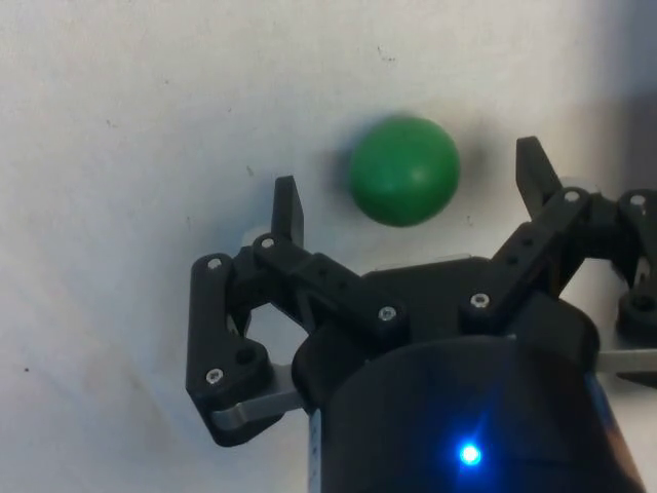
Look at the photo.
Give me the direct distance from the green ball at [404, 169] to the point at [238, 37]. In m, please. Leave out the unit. 0.078
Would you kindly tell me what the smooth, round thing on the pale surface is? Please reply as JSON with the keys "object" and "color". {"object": "ball", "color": "green"}
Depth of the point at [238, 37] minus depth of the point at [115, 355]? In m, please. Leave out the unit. -0.098
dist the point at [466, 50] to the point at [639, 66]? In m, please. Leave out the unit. 0.071
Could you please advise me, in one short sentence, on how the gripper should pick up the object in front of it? Center the open fingers around its widest part and close them gently so it doesn't roll away.
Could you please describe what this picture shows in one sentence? A black robotic gripper with open fingers is positioned over a pale, lightly marked surface, with a round green object lying between its fingertips.
